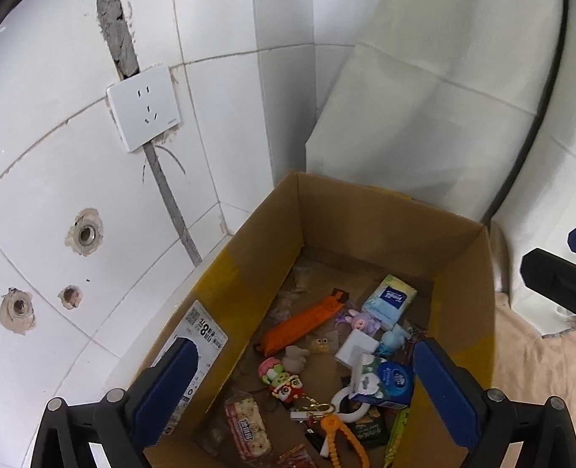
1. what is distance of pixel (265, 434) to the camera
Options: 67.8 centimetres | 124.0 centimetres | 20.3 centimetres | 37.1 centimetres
20.3 centimetres
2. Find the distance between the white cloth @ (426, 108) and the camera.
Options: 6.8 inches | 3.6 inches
6.8 inches
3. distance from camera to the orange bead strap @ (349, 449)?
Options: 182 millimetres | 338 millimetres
182 millimetres
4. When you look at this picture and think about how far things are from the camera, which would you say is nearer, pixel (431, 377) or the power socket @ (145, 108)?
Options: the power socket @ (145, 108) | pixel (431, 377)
pixel (431, 377)
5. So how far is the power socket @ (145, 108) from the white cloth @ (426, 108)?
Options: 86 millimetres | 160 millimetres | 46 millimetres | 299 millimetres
299 millimetres
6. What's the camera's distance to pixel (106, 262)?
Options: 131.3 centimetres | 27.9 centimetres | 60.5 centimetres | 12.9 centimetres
27.9 centimetres
